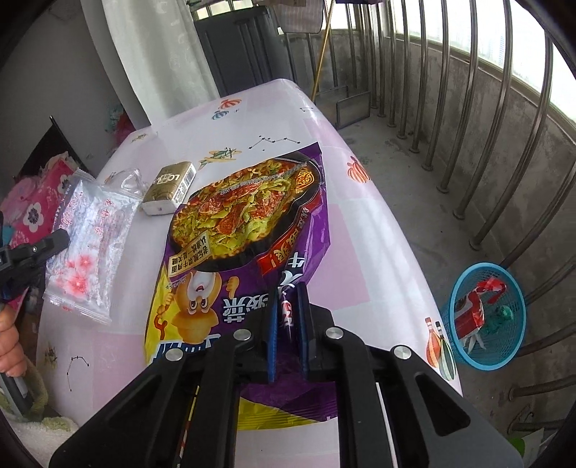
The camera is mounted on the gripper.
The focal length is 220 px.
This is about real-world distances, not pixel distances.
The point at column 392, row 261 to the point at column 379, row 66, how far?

about 1431 millimeters

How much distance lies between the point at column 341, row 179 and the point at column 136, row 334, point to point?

about 262 millimeters

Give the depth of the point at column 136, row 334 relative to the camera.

about 163 millimeters

